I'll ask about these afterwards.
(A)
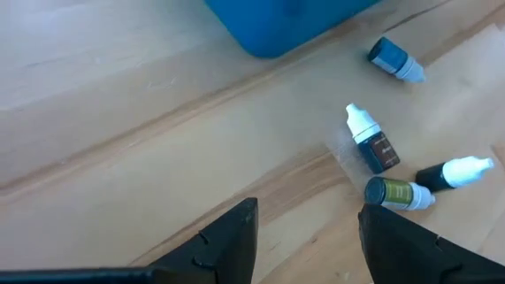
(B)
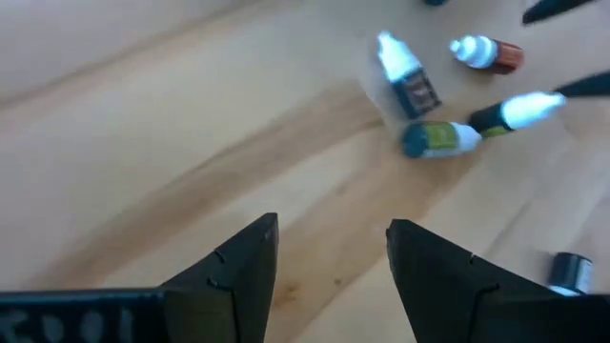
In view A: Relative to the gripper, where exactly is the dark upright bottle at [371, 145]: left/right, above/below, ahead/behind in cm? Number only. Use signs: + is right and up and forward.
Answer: [4.4, 0.4, 7.6]
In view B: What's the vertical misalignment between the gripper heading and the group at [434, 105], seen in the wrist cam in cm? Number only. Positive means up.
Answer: 3.4
